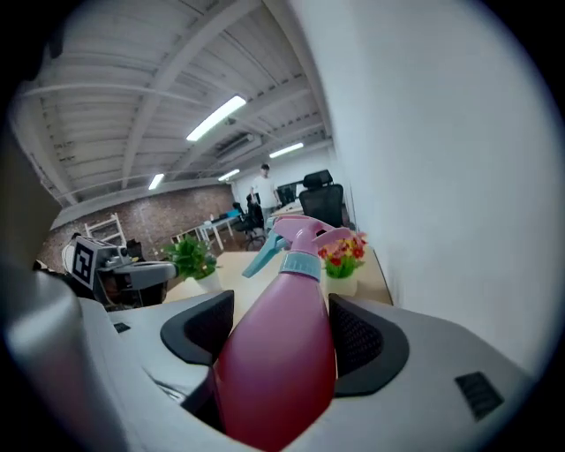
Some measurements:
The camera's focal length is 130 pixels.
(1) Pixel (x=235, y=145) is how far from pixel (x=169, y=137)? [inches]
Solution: 104.4 inches
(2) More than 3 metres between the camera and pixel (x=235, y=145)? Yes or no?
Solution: yes
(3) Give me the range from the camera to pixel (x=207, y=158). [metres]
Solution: 5.997 metres
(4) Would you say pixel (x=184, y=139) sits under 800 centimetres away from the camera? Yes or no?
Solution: yes
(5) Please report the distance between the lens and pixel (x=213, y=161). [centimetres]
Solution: 672.2 centimetres
